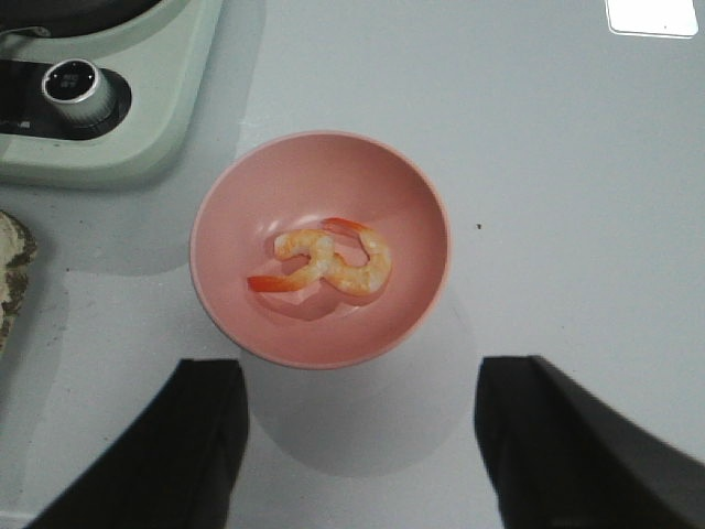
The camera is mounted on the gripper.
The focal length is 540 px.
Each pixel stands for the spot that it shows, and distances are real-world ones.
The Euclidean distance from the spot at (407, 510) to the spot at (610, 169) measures 25.4 centimeters.
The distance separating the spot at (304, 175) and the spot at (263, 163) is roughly 2.7 centimeters.
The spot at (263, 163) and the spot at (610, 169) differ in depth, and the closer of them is the spot at (263, 163).
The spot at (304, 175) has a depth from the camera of 32.1 centimeters.
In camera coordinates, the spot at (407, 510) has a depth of 28.5 centimeters.
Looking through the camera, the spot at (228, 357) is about 31.6 centimeters away.
